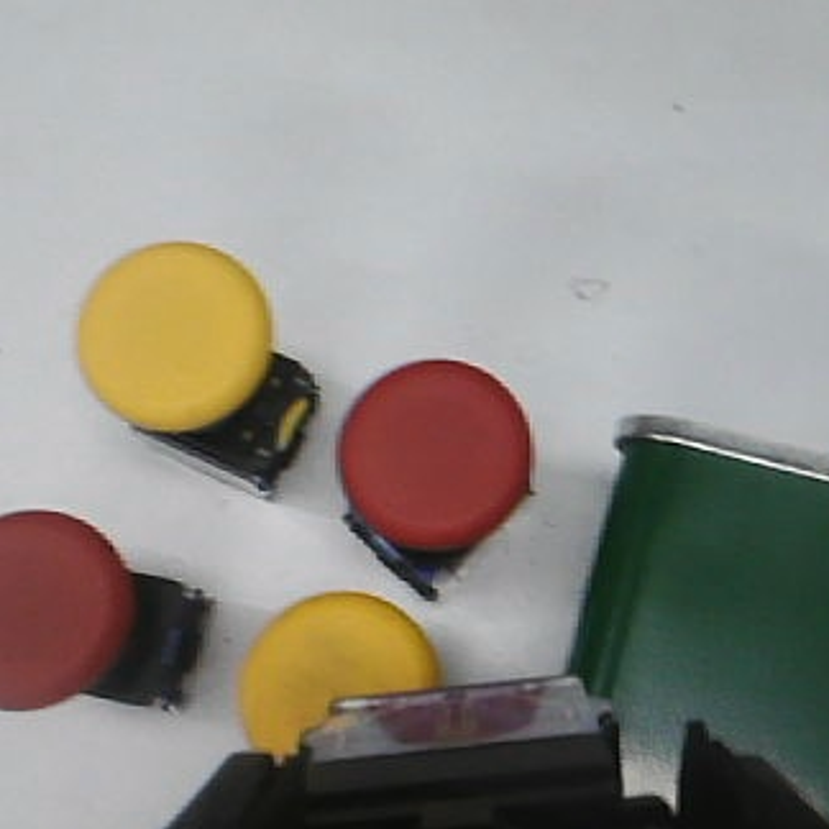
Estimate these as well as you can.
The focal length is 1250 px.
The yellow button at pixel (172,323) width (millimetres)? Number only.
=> 37
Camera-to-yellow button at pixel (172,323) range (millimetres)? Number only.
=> 247
